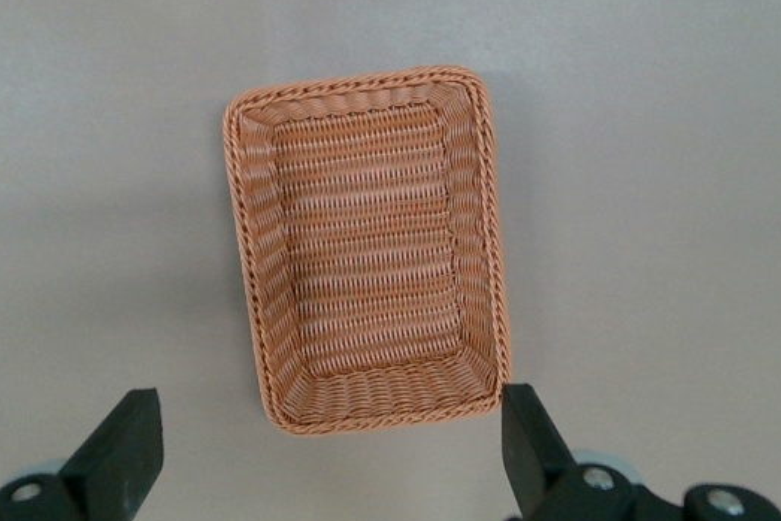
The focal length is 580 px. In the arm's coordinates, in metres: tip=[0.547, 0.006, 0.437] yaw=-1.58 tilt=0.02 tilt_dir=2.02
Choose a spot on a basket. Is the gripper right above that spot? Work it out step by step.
Basket: pixel (362, 176)
Where the gripper would land: (363, 192)
Error right in the image ~ -0.001 m
Error up in the image ~ 0.016 m
Image right, in the arm's axes = (cos(yaw), sin(yaw)) = (cos(-1.58), sin(-1.58)) = (-0.009, -1.000)
Image up, in the arm's axes = (-sin(yaw), cos(yaw)) = (1.000, -0.009)
Move = error right * image right + error up * image up = -0.001 * (-0.009, -1.000) + 0.016 * (1.000, -0.009) = (0.016, 0.001) m
Target = tip + move = (0.547, 0.006) + (0.016, 0.001) = (0.563, 0.007) m
Distance to move = sqrt(0.016**2 + 0.001**2) = 0.016 m
Lined up (within 0.02 m)? 0.016 < 0.02, so yes
